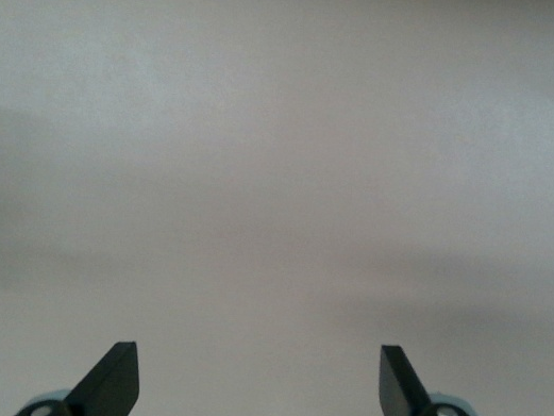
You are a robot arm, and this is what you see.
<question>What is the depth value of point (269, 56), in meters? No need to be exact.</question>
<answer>0.53 m</answer>
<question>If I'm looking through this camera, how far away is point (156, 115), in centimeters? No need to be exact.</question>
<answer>55 cm</answer>
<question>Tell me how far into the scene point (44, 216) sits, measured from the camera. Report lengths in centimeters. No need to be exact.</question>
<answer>58 cm</answer>
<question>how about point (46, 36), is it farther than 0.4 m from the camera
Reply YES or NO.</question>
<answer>YES</answer>
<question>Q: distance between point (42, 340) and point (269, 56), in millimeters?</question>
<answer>512 mm</answer>
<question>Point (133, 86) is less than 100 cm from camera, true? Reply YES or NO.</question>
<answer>YES</answer>
